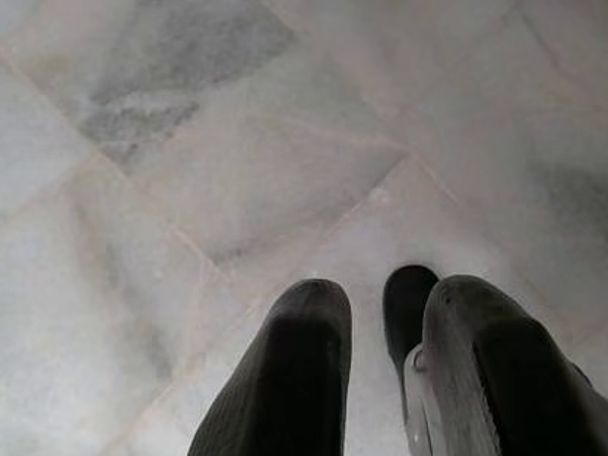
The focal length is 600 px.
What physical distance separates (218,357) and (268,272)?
0.364 ft

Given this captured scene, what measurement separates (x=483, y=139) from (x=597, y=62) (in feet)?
0.51

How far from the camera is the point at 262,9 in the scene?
69.1 centimetres

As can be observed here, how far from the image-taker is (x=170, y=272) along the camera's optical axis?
683mm

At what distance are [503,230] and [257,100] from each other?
1.023 ft

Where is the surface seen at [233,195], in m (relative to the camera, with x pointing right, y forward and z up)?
(-0.079, 0.681, 0.036)

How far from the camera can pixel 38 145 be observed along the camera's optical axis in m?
0.71

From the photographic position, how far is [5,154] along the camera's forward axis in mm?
714

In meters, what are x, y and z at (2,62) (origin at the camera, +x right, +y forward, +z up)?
(-0.348, 0.721, 0.191)

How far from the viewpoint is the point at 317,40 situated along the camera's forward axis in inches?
26.87

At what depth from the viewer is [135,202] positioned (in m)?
0.69

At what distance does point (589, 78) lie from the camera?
648 mm

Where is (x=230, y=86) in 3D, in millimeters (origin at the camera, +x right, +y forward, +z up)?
(-82, 689, 159)

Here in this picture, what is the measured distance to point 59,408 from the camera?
2.265 ft

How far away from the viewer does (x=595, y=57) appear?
650mm

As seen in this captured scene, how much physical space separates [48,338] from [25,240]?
11.6cm

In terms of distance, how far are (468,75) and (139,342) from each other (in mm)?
479

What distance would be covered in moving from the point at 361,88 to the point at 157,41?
241 millimetres
